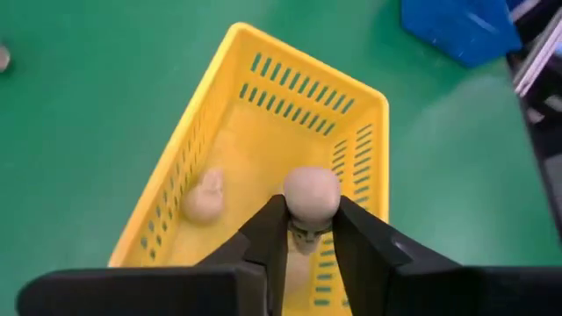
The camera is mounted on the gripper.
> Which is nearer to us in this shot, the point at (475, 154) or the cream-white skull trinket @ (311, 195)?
The cream-white skull trinket @ (311, 195)
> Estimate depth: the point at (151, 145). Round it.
Approximately 17 centimeters
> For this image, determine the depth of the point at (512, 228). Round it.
Approximately 28 centimeters
